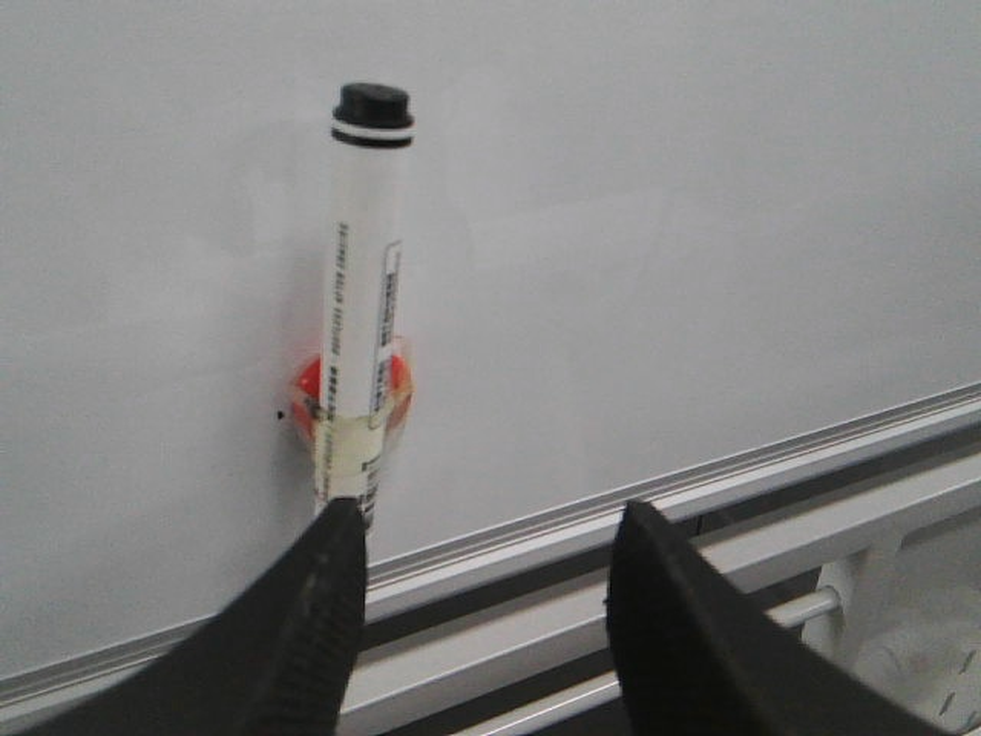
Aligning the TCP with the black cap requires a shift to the left.
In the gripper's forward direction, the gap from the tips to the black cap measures 5.0 cm.
